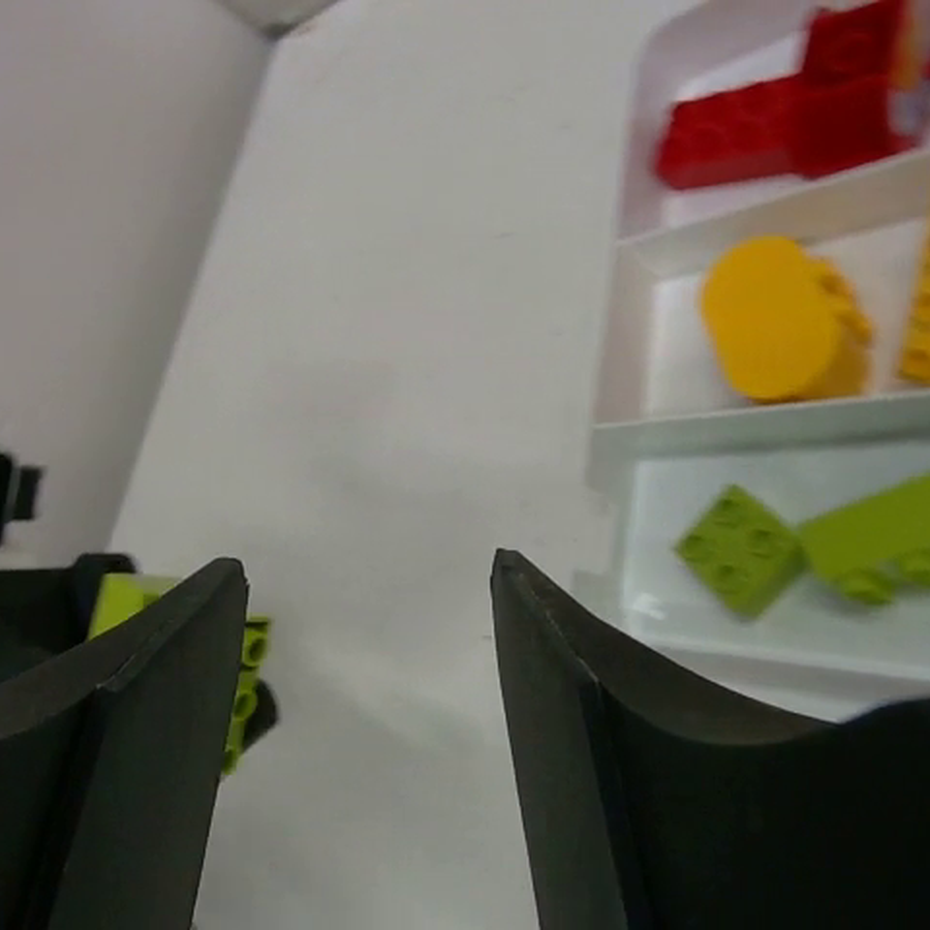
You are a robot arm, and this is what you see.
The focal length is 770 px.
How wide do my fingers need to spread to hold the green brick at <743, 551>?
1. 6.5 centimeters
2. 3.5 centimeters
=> 2
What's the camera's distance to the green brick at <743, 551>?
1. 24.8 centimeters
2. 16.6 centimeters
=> 1
